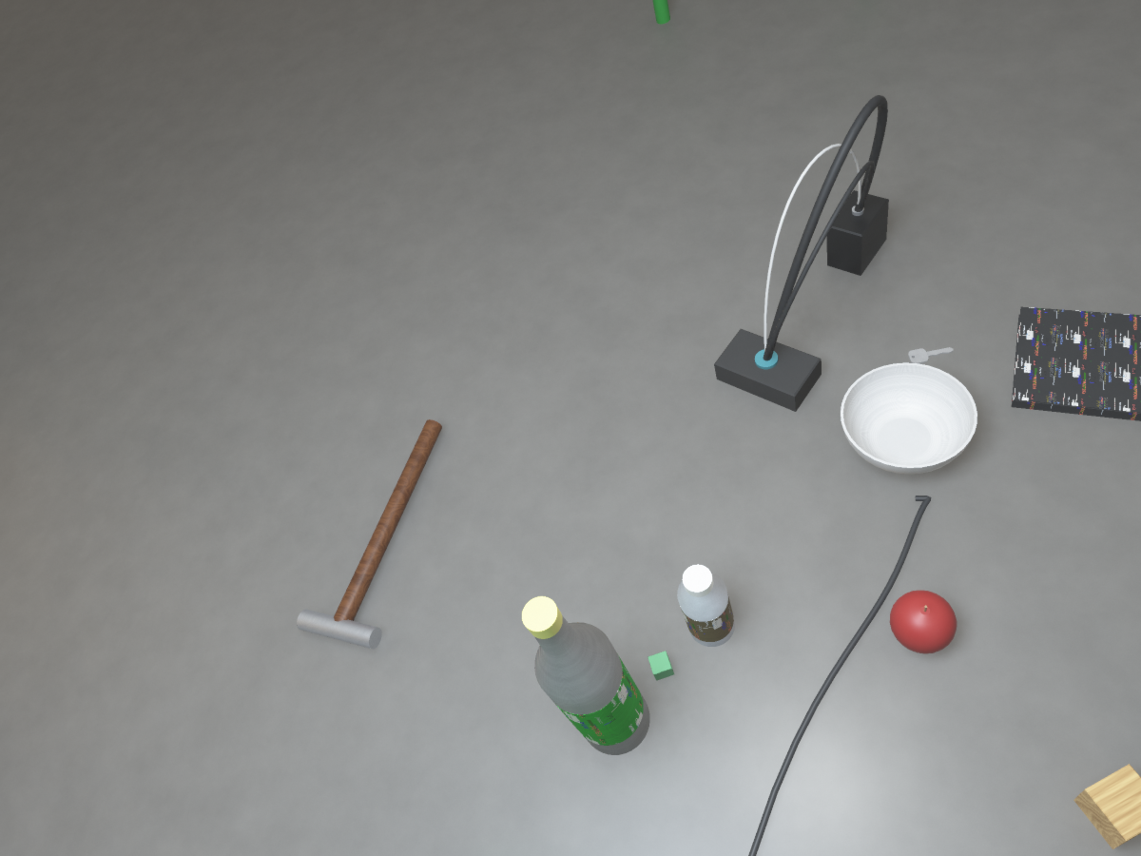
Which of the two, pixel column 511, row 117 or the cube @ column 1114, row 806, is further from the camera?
pixel column 511, row 117

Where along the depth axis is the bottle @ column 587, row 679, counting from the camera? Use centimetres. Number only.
75.2

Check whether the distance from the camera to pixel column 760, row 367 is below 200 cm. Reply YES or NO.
YES

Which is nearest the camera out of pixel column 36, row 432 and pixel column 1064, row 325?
pixel column 1064, row 325

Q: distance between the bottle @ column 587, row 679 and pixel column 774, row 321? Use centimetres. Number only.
52.2

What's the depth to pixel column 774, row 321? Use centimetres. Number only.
105.4

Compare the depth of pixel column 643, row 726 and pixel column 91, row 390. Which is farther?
pixel column 91, row 390

